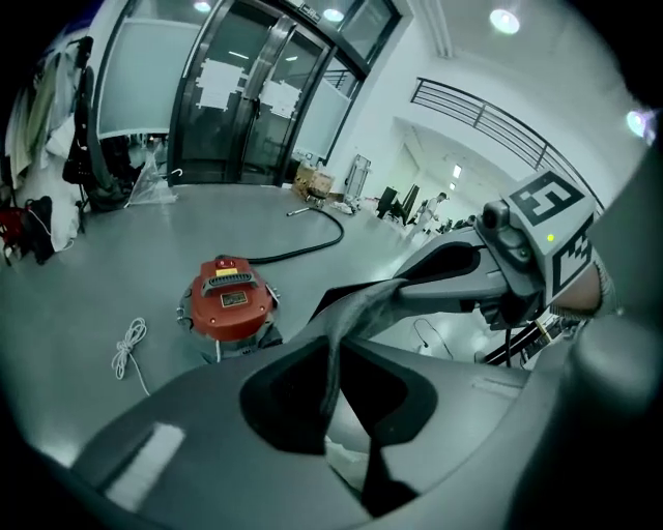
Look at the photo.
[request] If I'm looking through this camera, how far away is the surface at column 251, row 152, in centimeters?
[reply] Approximately 181.6 cm.
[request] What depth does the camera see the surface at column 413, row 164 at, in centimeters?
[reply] I'd estimate 569.4 cm.
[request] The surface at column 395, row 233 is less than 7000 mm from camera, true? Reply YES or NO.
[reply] YES
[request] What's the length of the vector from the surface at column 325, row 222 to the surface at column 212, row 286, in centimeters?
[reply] The distance is about 190.7 cm.
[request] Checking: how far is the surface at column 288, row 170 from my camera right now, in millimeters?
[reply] It's about 2497 mm away.
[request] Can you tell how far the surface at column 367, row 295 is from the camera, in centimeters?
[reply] Close to 13.8 cm.
